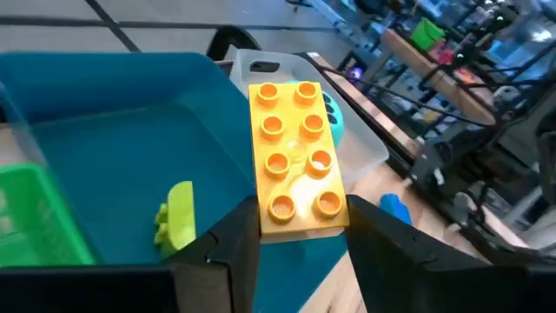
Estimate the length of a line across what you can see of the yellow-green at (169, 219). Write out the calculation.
Physical size ≈ 3.0 cm
Edge pixels: (155, 219), (194, 219)
Apparent size = 194 - 155 = 39 px
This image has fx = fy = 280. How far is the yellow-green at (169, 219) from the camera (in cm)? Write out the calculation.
Depth = focal length * physical size / apparent size = 280 * 3.0 / 39 = 21.5 cm
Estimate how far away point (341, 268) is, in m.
0.31
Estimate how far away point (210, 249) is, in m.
0.06
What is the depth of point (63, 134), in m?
0.24
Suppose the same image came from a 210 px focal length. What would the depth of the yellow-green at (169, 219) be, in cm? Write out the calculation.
Depth = focal length * physical size / apparent size = 210 * 3.0 / 39 = 16.2 cm
